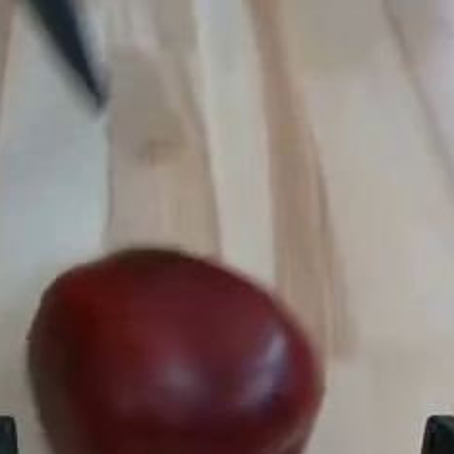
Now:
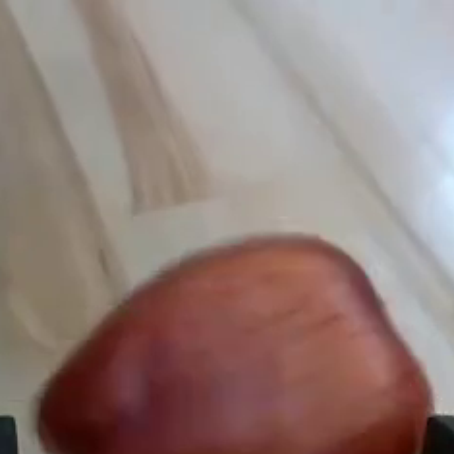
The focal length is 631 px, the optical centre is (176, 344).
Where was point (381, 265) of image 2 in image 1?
out of view
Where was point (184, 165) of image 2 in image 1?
[332, 314]
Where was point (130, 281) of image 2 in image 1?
hidden
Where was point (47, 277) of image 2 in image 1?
hidden
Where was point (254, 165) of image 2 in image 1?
[406, 328]
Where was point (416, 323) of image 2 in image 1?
out of view
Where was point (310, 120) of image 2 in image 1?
out of view
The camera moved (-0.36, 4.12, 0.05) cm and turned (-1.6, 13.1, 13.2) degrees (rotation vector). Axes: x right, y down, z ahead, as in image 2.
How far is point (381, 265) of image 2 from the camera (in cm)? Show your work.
Same point in image 1: out of view, so can't triangulate
Depth by eye ≈ 21.0 cm
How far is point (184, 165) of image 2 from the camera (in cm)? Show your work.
Same point in image 1: (332, 314)
Lens distortion: small
Corrected for the turn = (332, 314) rotated by (1.6, -13.1, -13.2) degrees = (173, 280)
Parallax in y = 280 - 165 = 115 px
Pixels from centre = 280 - 344 = -64 px
Depth = (focal length × move down - pixels from centre × move ahead) / parallax = (631 × 4.12 - (-64) × 0.05) / 115 = (2599.72 - (-3.2)) / 115 = 2602.92 / 115 = 22.6 cm
